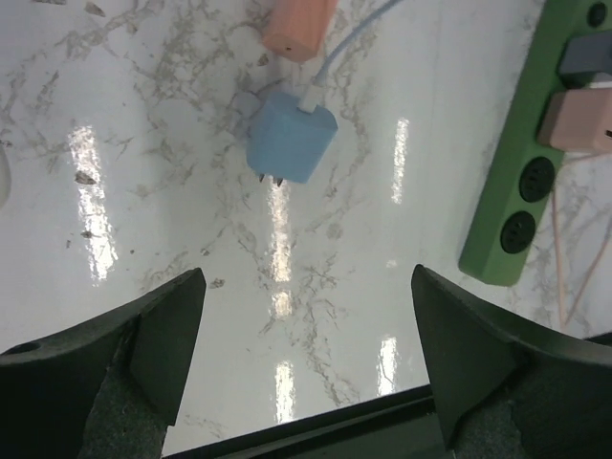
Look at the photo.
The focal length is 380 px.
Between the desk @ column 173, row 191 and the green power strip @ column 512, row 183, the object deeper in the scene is the green power strip.
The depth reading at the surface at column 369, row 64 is 0.255 meters.
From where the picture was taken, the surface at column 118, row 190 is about 0.223 meters away.
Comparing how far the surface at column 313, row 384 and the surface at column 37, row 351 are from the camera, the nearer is the surface at column 37, row 351.
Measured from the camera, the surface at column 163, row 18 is 0.207 meters away.
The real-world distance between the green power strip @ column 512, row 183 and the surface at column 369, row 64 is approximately 0.147 meters.
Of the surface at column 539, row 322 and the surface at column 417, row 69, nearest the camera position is the surface at column 417, row 69.
